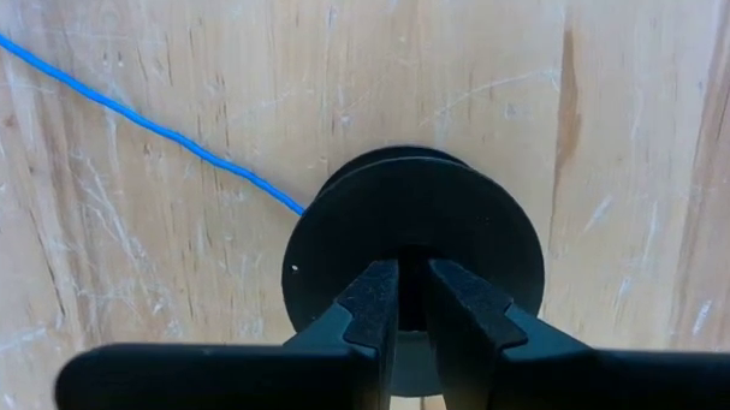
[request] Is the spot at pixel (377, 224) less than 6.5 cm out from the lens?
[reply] no
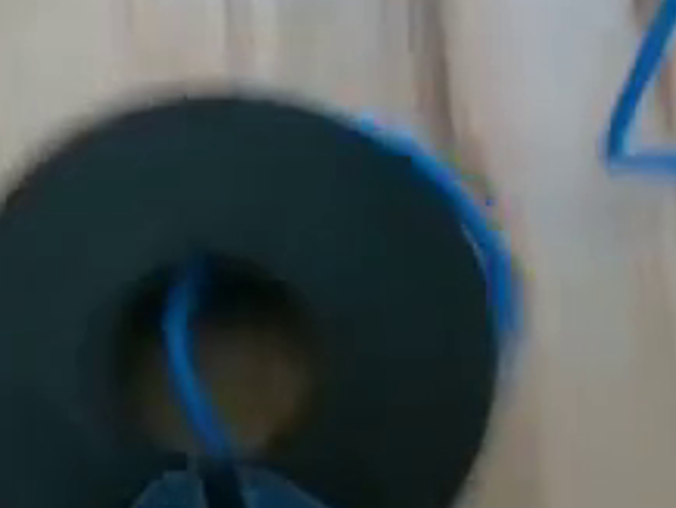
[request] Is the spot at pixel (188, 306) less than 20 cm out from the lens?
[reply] yes
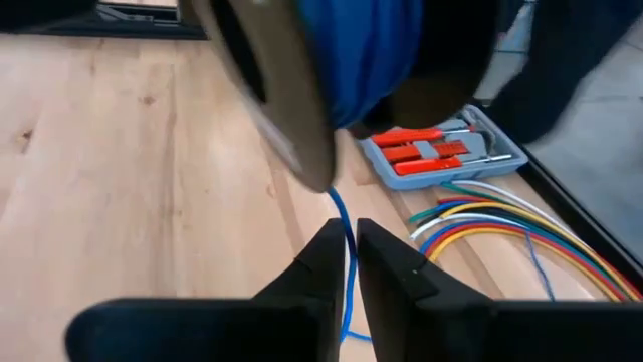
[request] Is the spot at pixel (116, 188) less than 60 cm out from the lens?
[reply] yes
